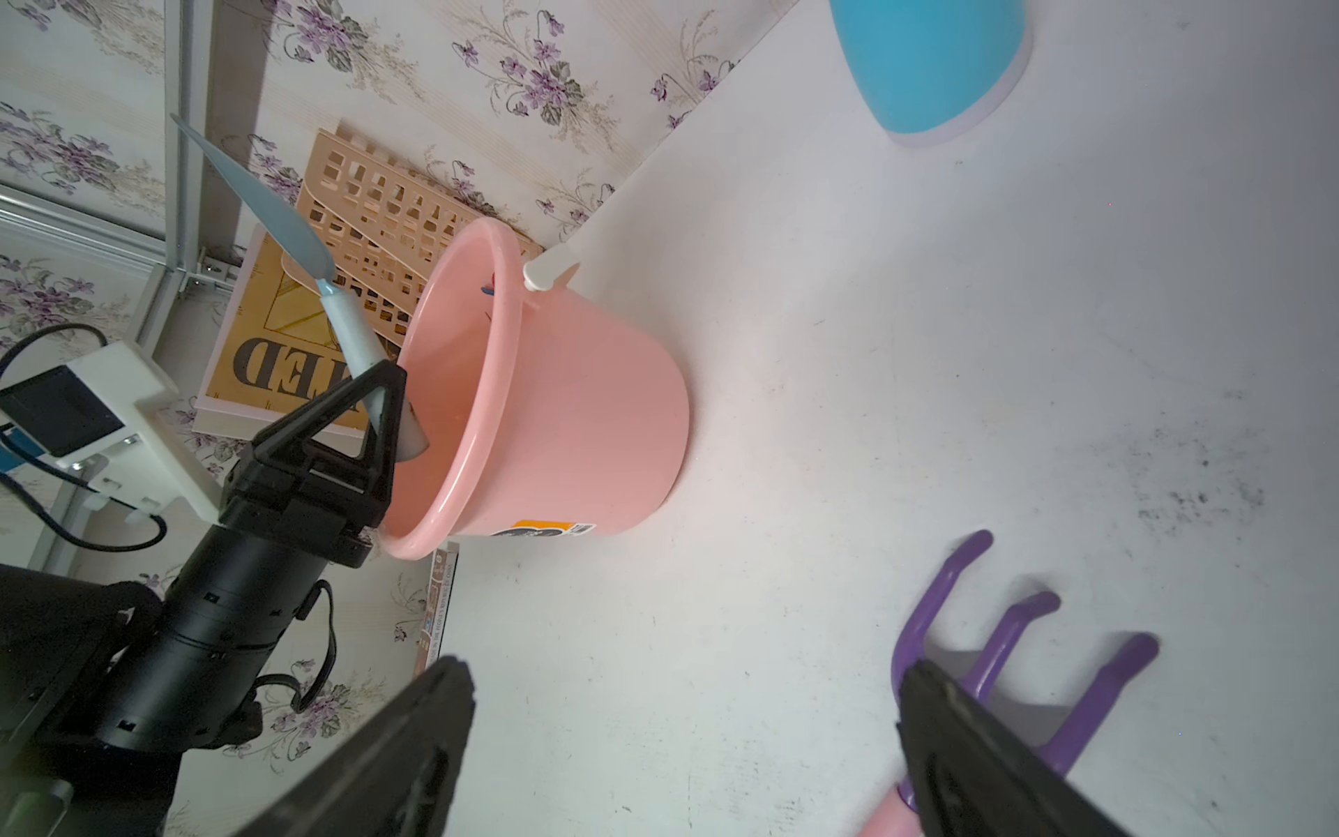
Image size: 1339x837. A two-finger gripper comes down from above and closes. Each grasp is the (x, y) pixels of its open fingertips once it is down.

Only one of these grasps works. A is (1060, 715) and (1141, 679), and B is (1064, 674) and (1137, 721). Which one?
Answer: B

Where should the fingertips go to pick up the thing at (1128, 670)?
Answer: [[1054, 663], [1149, 737]]

